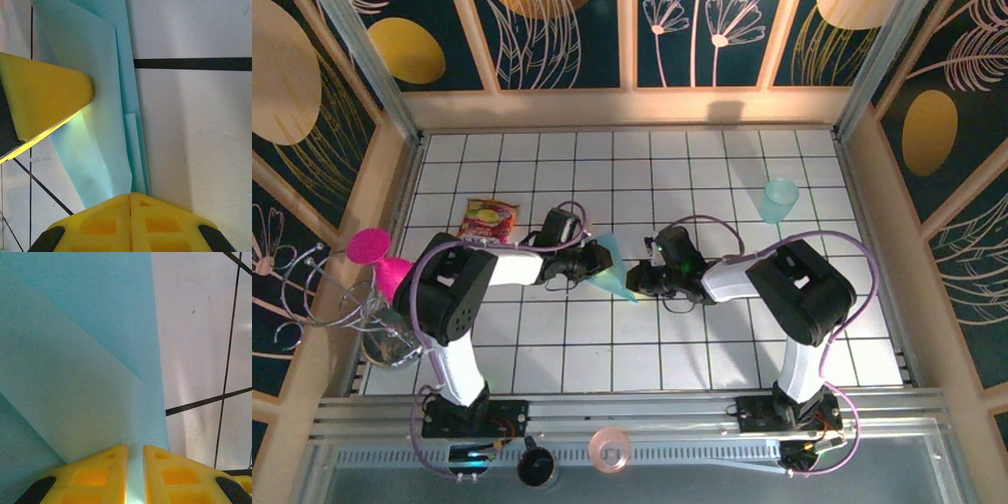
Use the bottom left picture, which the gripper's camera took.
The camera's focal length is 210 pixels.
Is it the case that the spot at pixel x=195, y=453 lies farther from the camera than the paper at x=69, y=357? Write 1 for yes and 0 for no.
1
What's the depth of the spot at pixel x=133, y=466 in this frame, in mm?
98 mm
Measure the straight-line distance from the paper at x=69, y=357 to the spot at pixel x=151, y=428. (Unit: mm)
57 mm
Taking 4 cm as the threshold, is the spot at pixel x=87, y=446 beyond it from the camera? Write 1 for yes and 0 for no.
1
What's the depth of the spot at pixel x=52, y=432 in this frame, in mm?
71 mm
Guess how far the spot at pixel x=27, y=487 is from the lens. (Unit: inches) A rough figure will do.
3 in
